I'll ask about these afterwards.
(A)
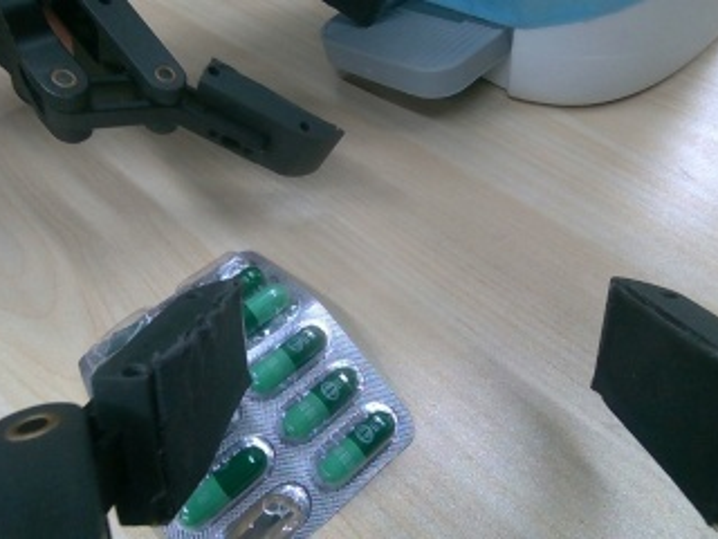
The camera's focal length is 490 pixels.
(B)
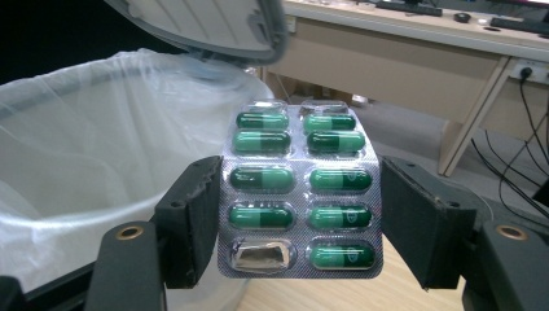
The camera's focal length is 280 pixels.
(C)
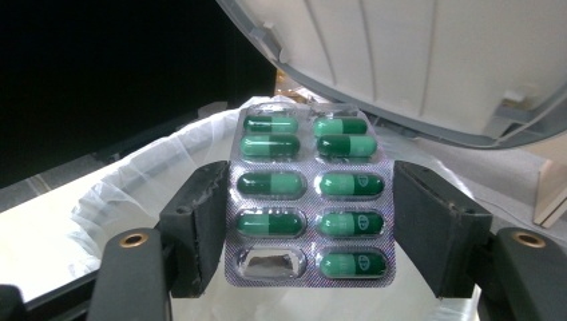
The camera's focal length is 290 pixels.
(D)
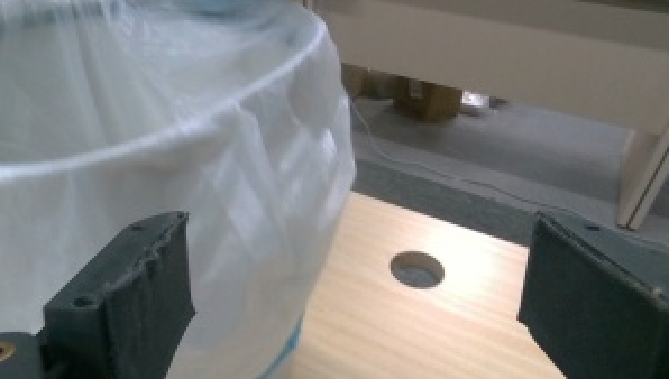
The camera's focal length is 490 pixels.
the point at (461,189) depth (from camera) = 169.3 cm
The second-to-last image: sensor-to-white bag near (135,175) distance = 17.7 cm
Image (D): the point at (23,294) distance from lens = 13.3 cm
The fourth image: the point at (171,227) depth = 8.7 cm
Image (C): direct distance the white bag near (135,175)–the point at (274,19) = 13.3 cm
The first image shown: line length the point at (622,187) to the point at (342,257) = 9.7 cm
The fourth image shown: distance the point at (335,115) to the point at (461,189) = 152.5 cm
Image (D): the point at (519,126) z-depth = 209.3 cm
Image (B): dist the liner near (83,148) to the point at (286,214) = 25.5 cm
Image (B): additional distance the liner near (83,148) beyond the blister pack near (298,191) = 16.9 cm
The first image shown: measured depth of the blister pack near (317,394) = 11.2 cm
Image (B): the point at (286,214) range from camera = 9.3 cm
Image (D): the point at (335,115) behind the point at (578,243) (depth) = 15.0 cm
